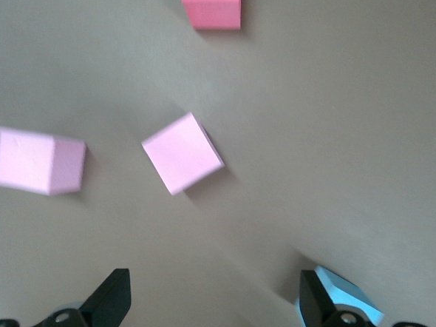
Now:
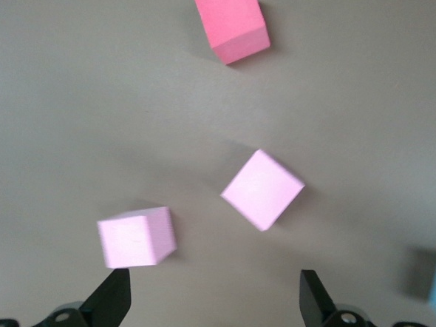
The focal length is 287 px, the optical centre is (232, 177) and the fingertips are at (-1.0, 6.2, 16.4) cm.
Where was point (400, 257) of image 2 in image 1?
[285, 259]
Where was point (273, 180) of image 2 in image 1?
[194, 147]
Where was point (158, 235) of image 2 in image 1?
[62, 165]
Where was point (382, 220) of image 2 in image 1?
[281, 220]
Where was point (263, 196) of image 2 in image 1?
[179, 158]
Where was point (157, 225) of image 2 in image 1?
[65, 154]
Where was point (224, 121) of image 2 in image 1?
[172, 80]
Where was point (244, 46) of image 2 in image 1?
[214, 15]
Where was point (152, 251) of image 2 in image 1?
[49, 178]
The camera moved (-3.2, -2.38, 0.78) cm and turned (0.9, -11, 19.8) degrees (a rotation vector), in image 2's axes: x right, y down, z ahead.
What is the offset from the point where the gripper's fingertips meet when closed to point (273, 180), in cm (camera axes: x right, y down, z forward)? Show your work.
In image 1: (194, 147)
Lens distortion: small
With the camera's turn undone = (194, 147) rotated by (-0.9, 11, -19.8) degrees = (241, 157)
Parallax in x = 241 - 273 = -32 px
Pixels from centre = 241 - 232 = 9 px
Depth = (focal length * move right - pixels from centre * move ahead) / parallax = (287 * (-3.2) - 9 * 0.78) / (-32) = (-918.4 - 7.02) / (-32) = -925.42 / (-32) = 28.9 cm
Right of the camera = (x - centre x) * depth / focal length = (273 - 232) * 28.9 / 287 = 4.1 cm
Down from the camera = (y - centre y) * depth / focal length = (180 - 177) * 28.9 / 287 = 0.3 cm
From the fingertips = (right, down, depth) - fingertips = (4.1, 0.3, 28.9) - (-1.0, 6.2, 16.4) = (5.1, -5.9, 12.5) cm
Is that point where the fingertips would close? no
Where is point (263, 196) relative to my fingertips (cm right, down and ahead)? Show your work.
In image 1: (179, 158)
Lens distortion: small
With the camera's turn undone = (179, 158) rotated by (-0.9, 11, -19.8) degrees = (231, 172)
Parallax in x = 231 - 263 = -32 px
Pixels from centre = 231 - 232 = -1 px
Depth = (focal length * move right - pixels from centre * move ahead) / parallax = (287 * (-3.2) - (-1) * 0.78) / (-32) = (-918.4 - (-0.78)) / (-32) = -917.62 / (-32) = 28.7 cm
Right of the camera = (x - centre x) * depth / focal length = (263 - 232) * 28.7 / 287 = 3.1 cm
Down from the camera = (y - centre y) * depth / focal length = (196 - 177) * 28.7 / 287 = 1.9 cm
From the fingertips = (right, down, depth) - fingertips = (3.1, 1.9, 28.7) - (-1.0, 6.2, 16.4) = (4.1, -4.3, 12.3) cm
Is that point where the fingertips would close? no
